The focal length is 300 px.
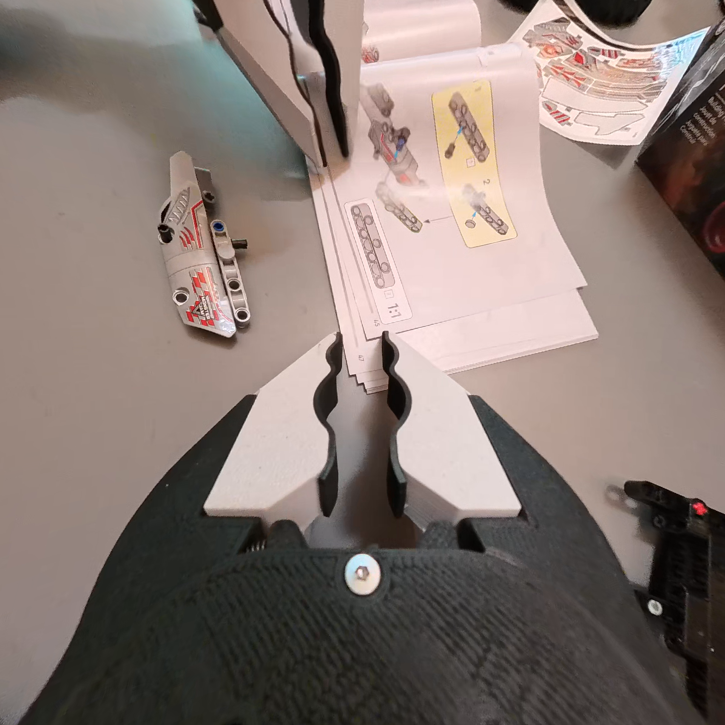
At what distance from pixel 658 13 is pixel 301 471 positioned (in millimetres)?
422

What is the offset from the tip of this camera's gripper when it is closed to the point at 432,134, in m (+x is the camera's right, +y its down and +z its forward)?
(0.040, -0.116, 0.022)

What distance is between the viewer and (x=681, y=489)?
0.464 ft

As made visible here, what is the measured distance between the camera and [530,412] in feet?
0.489

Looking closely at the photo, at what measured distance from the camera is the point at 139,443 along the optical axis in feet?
0.456

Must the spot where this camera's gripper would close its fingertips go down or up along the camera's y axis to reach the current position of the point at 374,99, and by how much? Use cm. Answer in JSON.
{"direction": "up", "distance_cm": 13.1}

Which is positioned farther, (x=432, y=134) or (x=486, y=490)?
(x=432, y=134)

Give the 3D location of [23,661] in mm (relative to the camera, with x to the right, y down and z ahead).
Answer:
(-129, 114, 116)

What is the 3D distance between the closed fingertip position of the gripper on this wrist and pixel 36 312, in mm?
166

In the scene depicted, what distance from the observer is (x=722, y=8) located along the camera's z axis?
0.243m

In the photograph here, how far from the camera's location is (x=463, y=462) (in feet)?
0.239

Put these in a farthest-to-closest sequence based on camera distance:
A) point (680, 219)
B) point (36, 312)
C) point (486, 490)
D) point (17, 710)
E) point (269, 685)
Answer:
1. point (680, 219)
2. point (36, 312)
3. point (17, 710)
4. point (486, 490)
5. point (269, 685)

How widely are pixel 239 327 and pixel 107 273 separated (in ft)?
0.259

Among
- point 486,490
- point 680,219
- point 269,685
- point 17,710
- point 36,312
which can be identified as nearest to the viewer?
point 269,685

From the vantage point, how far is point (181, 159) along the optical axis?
163 mm

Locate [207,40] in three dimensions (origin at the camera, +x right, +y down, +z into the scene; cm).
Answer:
(-10.9, -22.6, 21.4)

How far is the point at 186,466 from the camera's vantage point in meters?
0.071

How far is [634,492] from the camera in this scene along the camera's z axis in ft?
0.422

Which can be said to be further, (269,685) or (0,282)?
(0,282)

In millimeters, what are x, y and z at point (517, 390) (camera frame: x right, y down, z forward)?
(77, 14, 152)

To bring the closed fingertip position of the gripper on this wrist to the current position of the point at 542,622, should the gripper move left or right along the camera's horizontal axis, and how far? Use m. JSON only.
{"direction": "right", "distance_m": 0.026}

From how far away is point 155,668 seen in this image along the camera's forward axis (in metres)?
0.040

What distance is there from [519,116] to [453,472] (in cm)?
20.4

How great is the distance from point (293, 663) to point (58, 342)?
0.610 feet

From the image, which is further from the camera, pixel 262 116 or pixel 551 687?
pixel 262 116

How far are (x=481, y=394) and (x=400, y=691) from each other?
12.7cm

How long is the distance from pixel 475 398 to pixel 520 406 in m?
0.072
